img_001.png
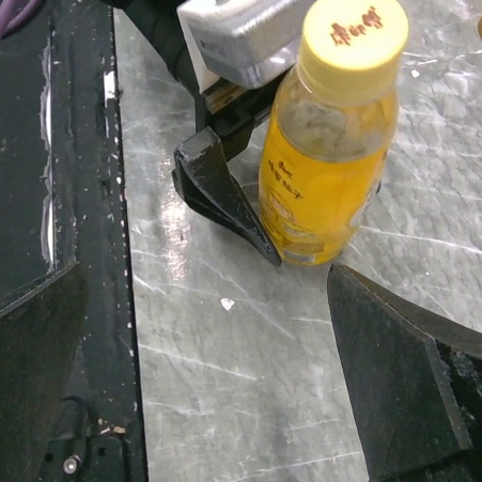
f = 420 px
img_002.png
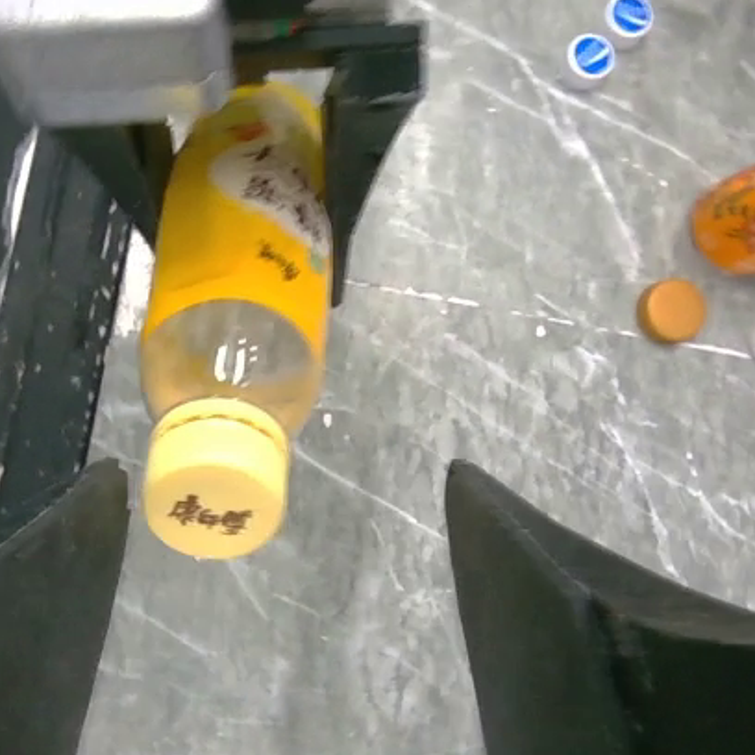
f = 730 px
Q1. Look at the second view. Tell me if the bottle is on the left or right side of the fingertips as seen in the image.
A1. Left.

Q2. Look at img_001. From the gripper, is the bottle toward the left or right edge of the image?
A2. Right.

